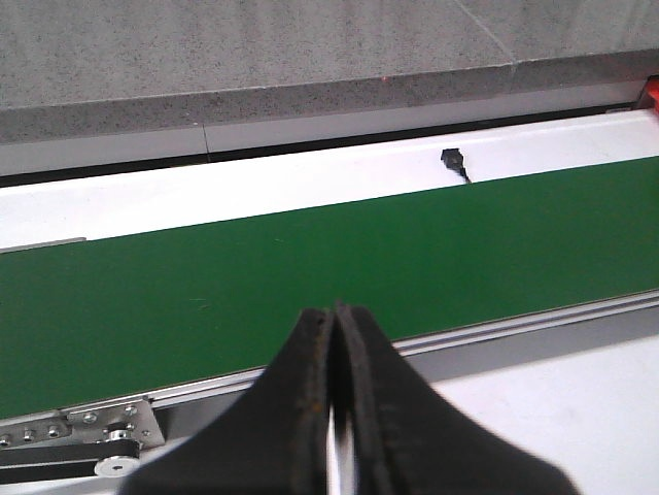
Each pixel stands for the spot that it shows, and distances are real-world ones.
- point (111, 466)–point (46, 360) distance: 0.08 meters.
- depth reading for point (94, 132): 0.55 meters.
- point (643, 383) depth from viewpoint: 0.41 meters.
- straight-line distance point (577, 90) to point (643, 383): 0.40 meters.
